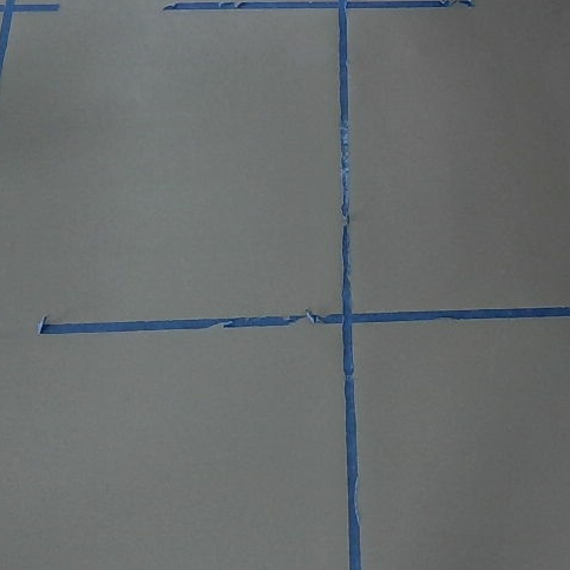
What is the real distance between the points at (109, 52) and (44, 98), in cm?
9.2
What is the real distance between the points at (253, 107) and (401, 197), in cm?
20.3
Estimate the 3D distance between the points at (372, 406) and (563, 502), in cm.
20.3
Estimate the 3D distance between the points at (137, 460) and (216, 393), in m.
0.09
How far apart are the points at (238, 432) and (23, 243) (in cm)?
30.7
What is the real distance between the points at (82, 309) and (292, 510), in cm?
29.2
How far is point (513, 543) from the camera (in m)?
0.75
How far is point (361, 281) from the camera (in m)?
0.85
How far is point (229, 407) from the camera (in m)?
0.79
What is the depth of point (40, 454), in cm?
76.9
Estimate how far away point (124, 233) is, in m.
0.86
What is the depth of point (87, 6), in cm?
97.8
